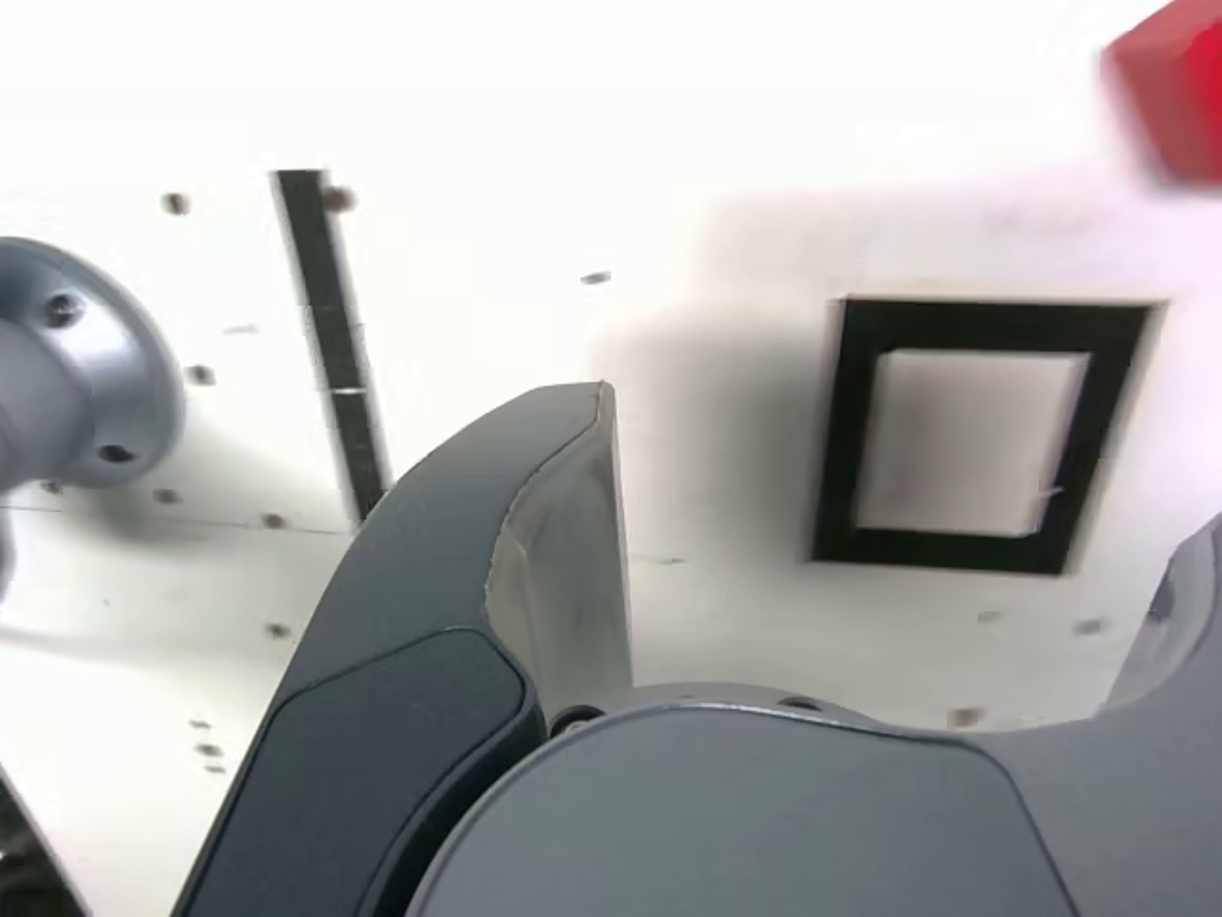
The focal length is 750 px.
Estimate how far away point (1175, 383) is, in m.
0.239
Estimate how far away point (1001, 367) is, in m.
0.245
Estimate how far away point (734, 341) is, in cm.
25.5
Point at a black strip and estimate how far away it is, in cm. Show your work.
Position in the image: (875, 325)
Opposite edges: (830, 423), (1104, 440)
Size in the image = √((1104 − 830)² + (440 − 423)²) = 275 px
Physical size ≈ 9.2 cm
Distance = focal length × physical size ÷ size in the image = 750 × 9.2 ÷ 275 = 25.1 cm
